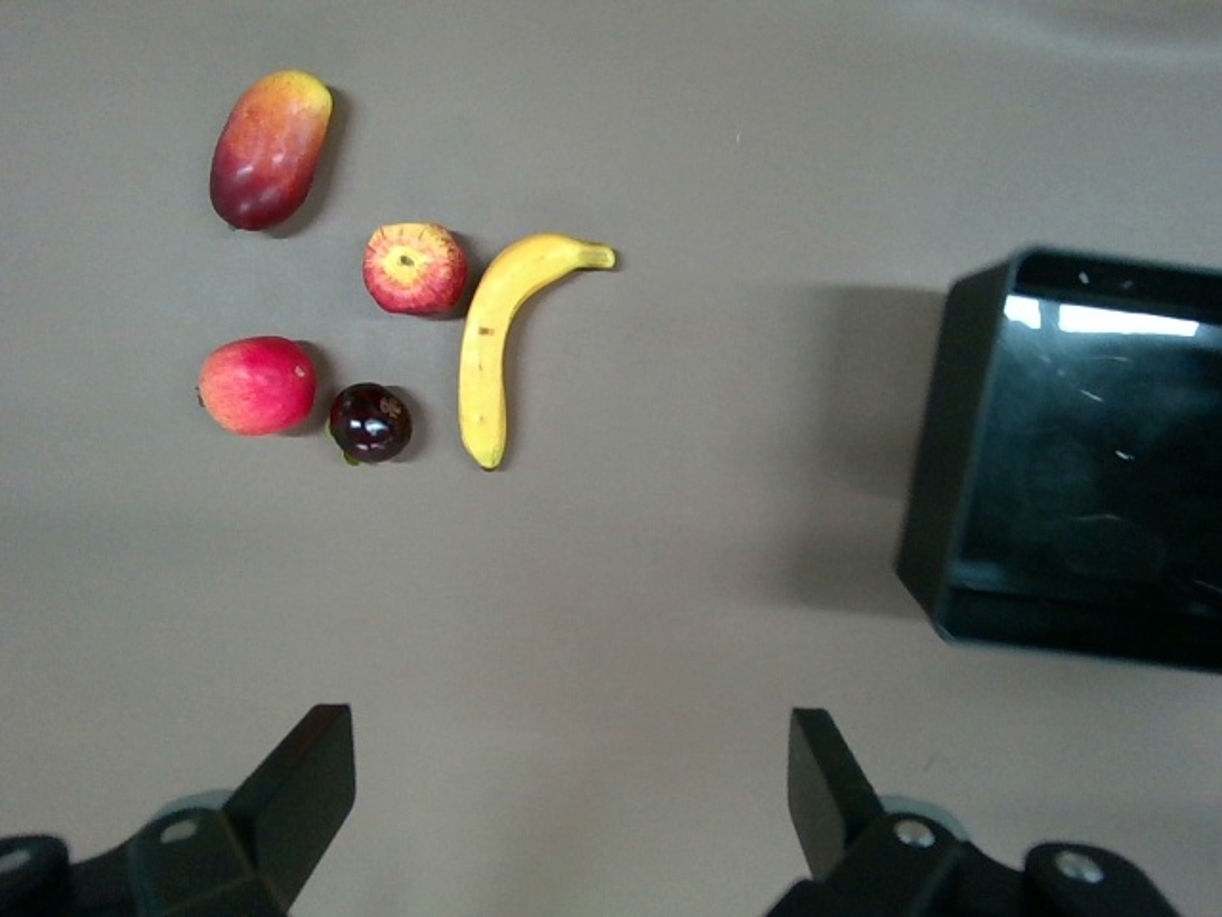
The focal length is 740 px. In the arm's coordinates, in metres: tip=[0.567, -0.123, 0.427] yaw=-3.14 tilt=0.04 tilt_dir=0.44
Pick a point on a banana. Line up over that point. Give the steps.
Banana: at (493, 342)
Where the gripper would land: (624, 488)
Error right in the image ~ -0.093 m
Error up in the image ~ 0.113 m
Image right, in the arm's axes = (cos(yaw), sin(yaw)) = (cos(-3.14), sin(-3.14)) = (-1.000, -0.002)
Image up, in the arm's axes = (-sin(yaw), cos(yaw)) = (0.002, -1.000)
Move = error right * image right + error up * image up = -0.093 * (-1.000, -0.002) + 0.113 * (0.002, -1.000) = (0.093, -0.113) m
New position = tip + move = (0.567, -0.123) + (0.093, -0.113) = (0.660, -0.236) m
Length of the move = sqrt(0.093**2 + (-0.113)**2) = 0.146 m
Lined up before the move (within 0.02 m)? 0.146 >= 0.02, so no
